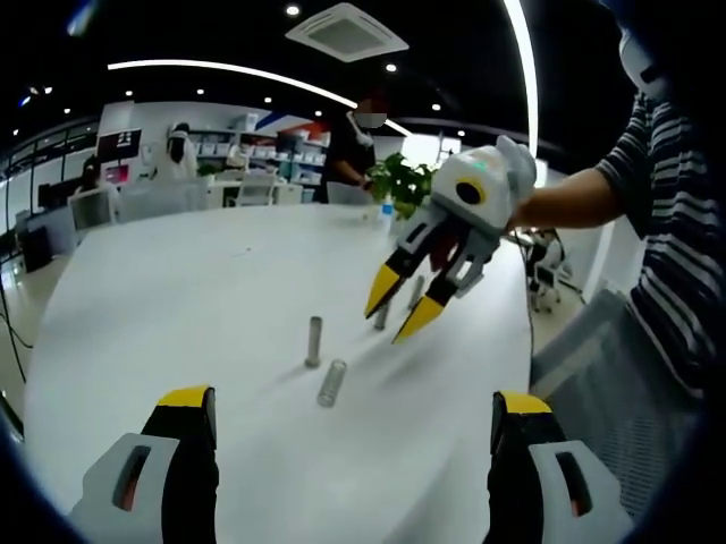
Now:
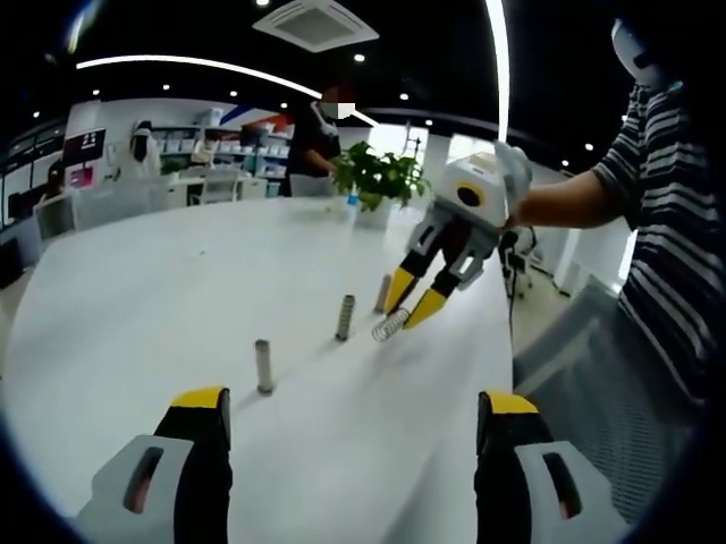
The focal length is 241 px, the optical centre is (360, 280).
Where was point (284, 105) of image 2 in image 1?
[318, 114]
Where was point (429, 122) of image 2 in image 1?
[461, 133]
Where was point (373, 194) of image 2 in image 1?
[408, 204]
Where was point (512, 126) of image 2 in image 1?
[541, 137]
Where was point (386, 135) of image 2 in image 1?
[419, 146]
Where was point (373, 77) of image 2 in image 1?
[405, 87]
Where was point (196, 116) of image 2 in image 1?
[231, 120]
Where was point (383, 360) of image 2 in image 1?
[412, 353]
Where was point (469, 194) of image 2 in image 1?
moved
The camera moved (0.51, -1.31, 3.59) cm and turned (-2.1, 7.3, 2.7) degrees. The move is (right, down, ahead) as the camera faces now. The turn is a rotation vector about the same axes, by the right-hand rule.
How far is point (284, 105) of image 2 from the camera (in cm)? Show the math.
In image 1: (318, 114)
Lens distortion: too large to triangulate
Depth ≈ 400.8 cm
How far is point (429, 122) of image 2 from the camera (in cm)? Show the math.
In image 1: (461, 133)
Lens distortion: too large to triangulate
Depth ≈ 427.0 cm
